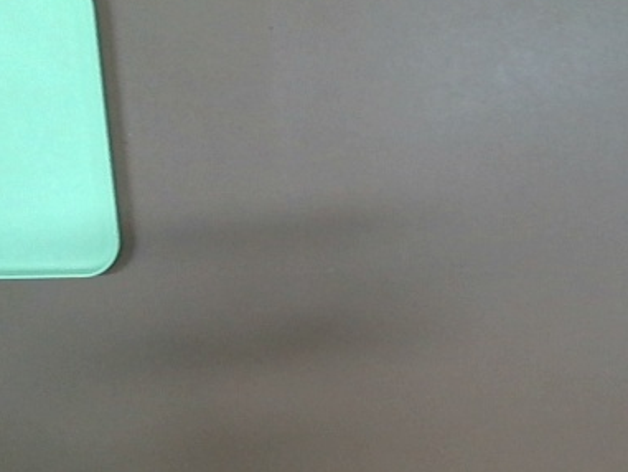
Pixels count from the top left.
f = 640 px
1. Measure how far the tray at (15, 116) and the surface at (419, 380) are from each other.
They're about 43.2 centimeters apart.
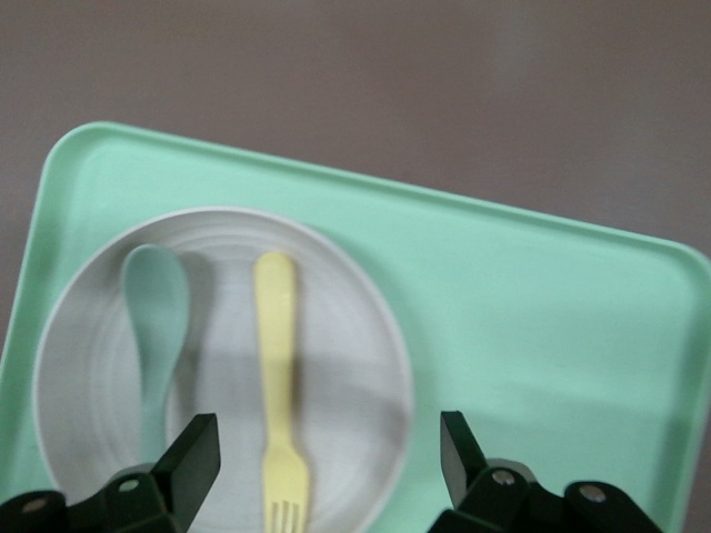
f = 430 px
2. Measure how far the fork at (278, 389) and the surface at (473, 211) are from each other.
They're about 14.5 centimeters apart.
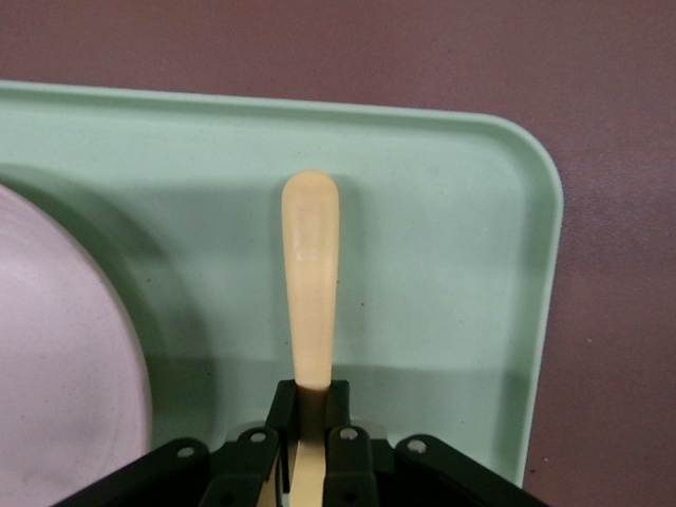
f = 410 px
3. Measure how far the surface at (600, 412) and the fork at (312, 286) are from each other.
They're about 13.4 centimeters apart.
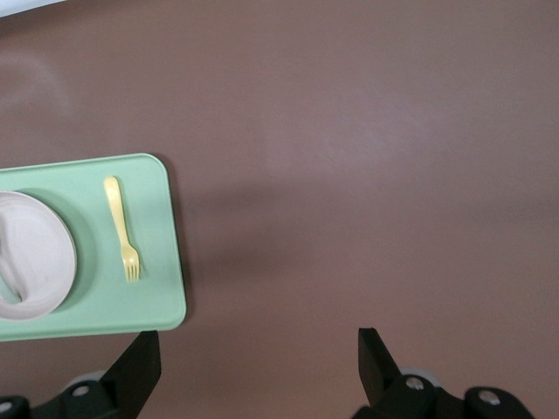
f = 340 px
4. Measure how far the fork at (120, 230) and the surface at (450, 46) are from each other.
They're about 52.6 centimeters apart.
